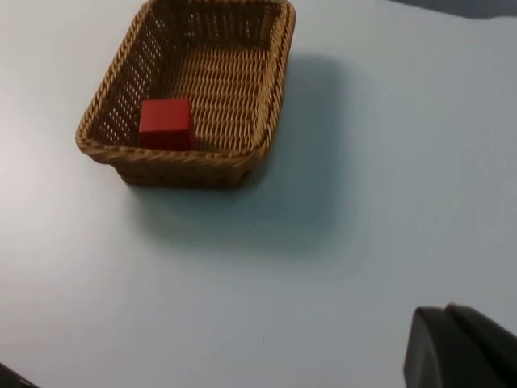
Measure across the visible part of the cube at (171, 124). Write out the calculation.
Actual size ~ 5.3 cm
Opposite edges: (140, 124), (192, 124)
Apparent size = 192 - 140 = 52 px
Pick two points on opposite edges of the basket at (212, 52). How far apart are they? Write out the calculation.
Actual size ~ 19.8 cm
Opposite edges: (99, 87), (282, 95)
Apparent size = sqrt((282 - 99)**2 + (95 - 87)**2) = 183 px
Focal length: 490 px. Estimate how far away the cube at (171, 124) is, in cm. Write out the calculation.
Depth = focal length * actual size / apparent size = 490 * 5.3 / 52 = 49.9 cm
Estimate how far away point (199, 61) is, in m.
0.654
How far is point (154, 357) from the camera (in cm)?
40.5
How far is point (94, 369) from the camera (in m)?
0.401
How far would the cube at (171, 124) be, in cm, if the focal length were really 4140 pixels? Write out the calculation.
Depth = focal length * actual size / apparent size = 4140 * 5.3 / 52 = 422.0 cm
